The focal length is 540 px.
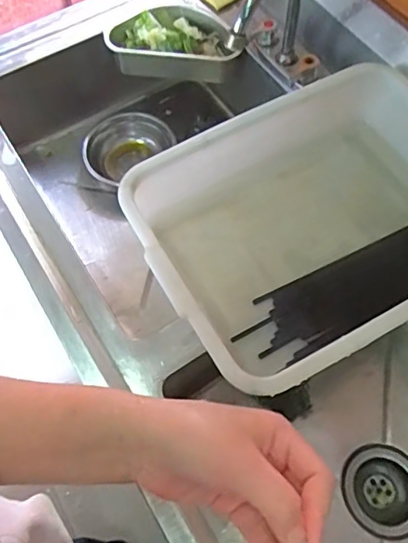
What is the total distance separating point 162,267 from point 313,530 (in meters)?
0.319

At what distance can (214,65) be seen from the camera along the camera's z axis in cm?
84.6

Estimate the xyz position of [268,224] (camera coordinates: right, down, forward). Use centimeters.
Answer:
(8.3, -6.2, 69.7)

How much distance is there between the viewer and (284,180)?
72.0cm

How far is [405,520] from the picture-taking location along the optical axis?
747 mm

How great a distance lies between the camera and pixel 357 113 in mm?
709

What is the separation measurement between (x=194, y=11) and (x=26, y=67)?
0.940ft

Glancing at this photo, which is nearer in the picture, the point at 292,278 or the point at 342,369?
the point at 292,278

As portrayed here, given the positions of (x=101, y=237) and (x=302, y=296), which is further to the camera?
(x=101, y=237)

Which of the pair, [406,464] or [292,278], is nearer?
[292,278]

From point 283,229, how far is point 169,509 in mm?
349

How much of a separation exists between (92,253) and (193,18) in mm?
421

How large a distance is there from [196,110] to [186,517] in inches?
27.74

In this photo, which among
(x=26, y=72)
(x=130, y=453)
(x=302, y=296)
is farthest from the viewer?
(x=26, y=72)

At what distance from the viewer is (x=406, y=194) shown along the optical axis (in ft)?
2.313

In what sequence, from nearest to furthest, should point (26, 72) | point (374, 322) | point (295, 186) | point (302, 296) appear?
point (374, 322) < point (302, 296) < point (295, 186) < point (26, 72)

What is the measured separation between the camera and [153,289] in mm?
845

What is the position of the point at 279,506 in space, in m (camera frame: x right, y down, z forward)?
(0.038, 0.119, 0.286)

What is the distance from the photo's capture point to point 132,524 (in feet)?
3.980

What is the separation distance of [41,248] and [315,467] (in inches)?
19.08

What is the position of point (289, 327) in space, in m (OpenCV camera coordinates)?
(0.099, 0.064, 0.636)

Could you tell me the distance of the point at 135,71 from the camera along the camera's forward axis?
34.09 inches

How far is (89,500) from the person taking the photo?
1.234 metres
